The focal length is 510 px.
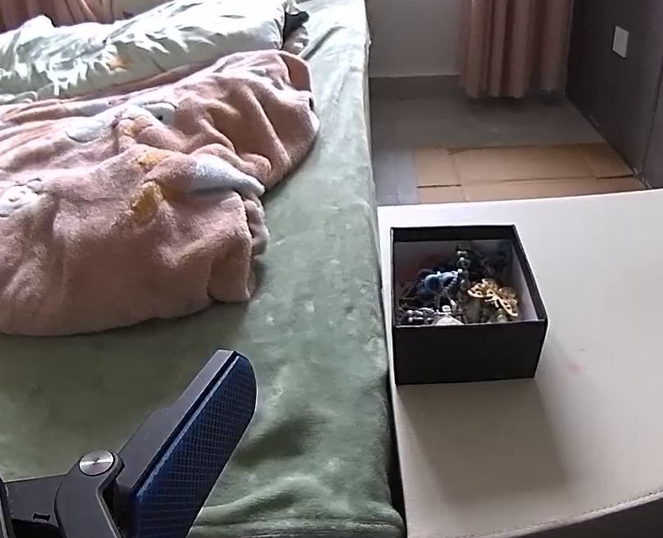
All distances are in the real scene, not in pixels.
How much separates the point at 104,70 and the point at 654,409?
1046 millimetres

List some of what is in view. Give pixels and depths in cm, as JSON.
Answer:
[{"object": "pink blanket", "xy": [50, 202], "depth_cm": 46.6}, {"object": "unmade bed", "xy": [296, 293], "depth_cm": 44.8}]

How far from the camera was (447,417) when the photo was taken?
0.331 metres

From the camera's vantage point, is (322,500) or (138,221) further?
(138,221)

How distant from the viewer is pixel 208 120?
59.5cm

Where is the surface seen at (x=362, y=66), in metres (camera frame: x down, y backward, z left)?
(-0.412, -0.981, -0.051)

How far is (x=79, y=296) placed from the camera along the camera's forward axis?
15.94 inches

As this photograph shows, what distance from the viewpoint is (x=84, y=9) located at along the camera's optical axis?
1.670 m

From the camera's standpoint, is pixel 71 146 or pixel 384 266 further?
pixel 71 146

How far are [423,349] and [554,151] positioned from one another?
1421 millimetres

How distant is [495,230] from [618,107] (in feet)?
4.454

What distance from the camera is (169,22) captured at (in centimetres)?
98.8

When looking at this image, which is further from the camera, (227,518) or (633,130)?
(633,130)

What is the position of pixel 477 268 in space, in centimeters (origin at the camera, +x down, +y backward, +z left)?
(0.1, -39.4, -11.7)

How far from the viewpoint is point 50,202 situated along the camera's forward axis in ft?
1.529

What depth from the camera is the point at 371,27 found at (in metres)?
1.771

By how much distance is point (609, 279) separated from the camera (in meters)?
0.413

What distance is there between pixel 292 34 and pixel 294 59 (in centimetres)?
28.1
